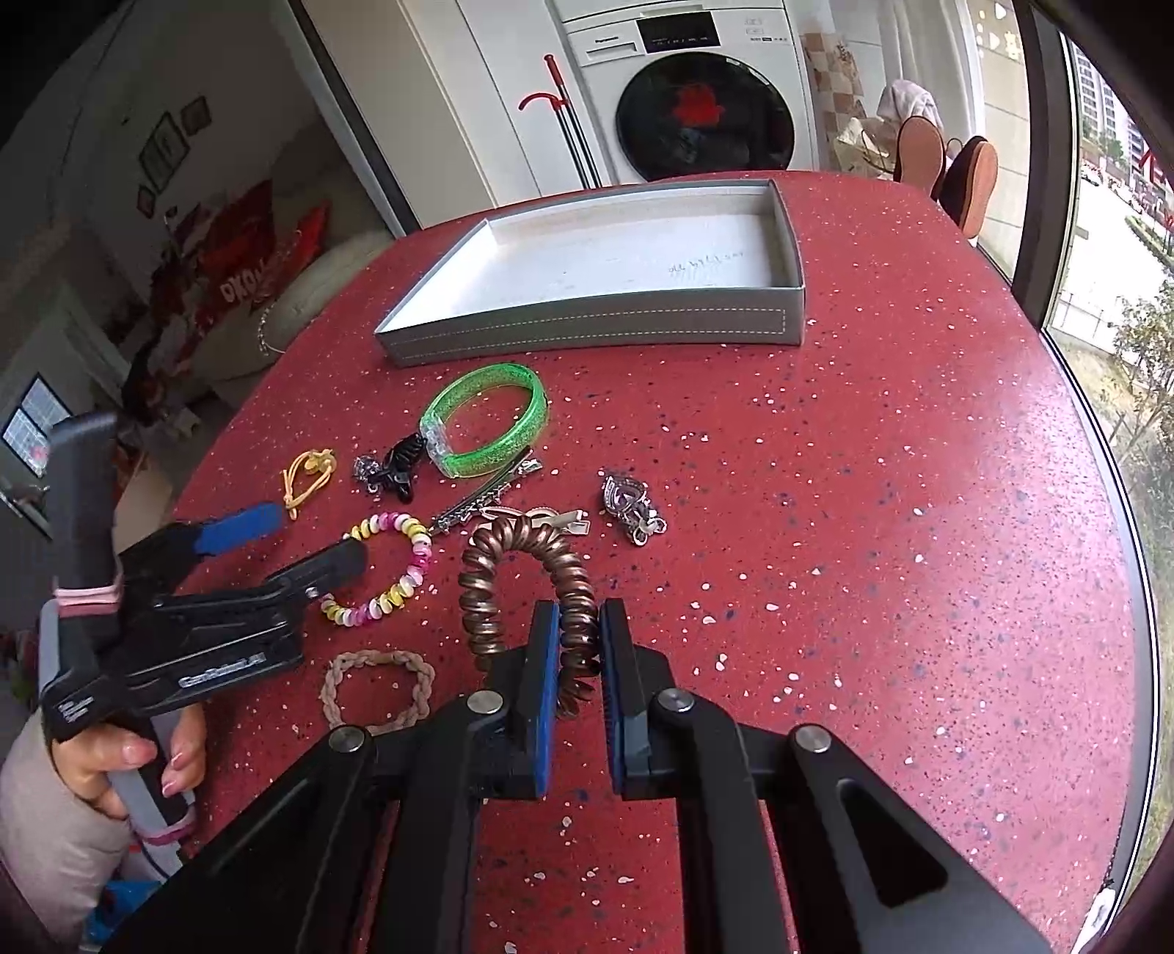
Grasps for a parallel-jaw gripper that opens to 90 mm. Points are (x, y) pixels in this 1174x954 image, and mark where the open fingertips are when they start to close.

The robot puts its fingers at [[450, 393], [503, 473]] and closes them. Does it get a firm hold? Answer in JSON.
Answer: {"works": true}

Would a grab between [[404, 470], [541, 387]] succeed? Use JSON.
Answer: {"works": false, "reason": "finger_hits_object"}

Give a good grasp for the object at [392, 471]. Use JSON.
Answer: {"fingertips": [[448, 486], [535, 368]]}

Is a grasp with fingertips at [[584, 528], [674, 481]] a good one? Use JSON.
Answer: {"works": true}

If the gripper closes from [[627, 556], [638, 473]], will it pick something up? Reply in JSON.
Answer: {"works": false, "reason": "slips"}

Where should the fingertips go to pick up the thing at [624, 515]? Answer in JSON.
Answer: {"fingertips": [[597, 455], [674, 572]]}

